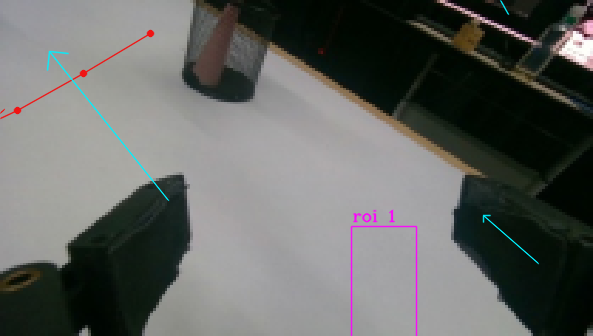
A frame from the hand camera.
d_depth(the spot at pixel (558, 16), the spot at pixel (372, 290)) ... 1.04 meters.
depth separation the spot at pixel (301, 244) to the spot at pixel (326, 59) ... 1.84 meters.
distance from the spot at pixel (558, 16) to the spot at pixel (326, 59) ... 1.19 meters.
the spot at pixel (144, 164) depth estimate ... 0.22 meters.
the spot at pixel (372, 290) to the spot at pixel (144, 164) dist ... 0.18 meters.
